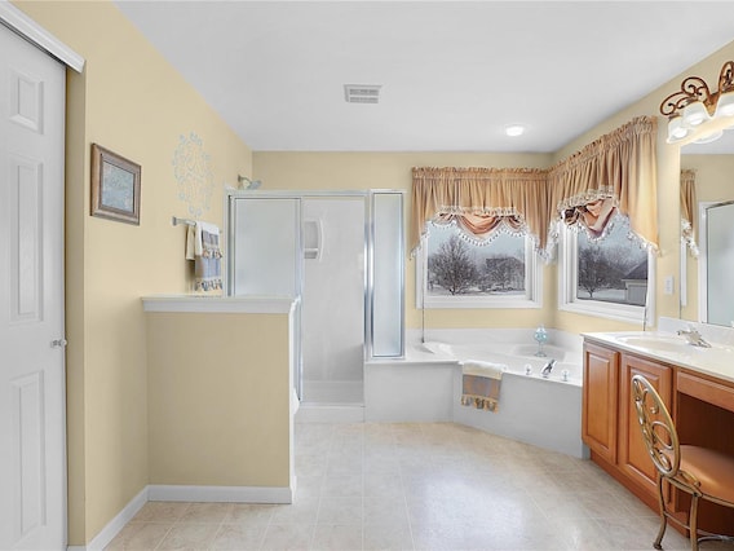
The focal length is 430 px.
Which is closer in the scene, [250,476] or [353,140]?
[250,476]

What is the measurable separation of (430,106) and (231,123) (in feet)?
5.54

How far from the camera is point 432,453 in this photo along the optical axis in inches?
118

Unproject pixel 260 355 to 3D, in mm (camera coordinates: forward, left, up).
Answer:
(2388, 597, -446)

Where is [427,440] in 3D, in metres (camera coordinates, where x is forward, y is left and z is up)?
(3.24, -0.46, -1.26)

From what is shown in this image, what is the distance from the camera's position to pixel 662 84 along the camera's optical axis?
9.18 feet

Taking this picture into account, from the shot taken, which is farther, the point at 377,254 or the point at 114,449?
the point at 377,254

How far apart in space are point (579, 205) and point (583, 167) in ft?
1.05

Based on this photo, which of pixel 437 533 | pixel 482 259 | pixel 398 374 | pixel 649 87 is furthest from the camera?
pixel 482 259

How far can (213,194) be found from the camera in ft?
11.2

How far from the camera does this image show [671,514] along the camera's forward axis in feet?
6.74

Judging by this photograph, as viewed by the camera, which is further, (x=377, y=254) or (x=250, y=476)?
(x=377, y=254)

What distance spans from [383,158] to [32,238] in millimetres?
3292

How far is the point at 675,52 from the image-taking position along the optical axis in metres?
2.40

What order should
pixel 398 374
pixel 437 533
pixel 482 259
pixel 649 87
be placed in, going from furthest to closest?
pixel 482 259 → pixel 398 374 → pixel 649 87 → pixel 437 533

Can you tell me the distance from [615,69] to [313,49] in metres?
1.85

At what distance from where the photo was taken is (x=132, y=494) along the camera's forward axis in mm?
2256

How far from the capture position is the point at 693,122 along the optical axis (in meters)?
2.36

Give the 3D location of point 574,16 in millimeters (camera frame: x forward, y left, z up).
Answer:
(2079, -1019, 1273)

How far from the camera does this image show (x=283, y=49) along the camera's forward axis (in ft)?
7.94

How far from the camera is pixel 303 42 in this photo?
7.67ft

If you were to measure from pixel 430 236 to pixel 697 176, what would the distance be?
2416 millimetres

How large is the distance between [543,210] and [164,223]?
11.7 ft
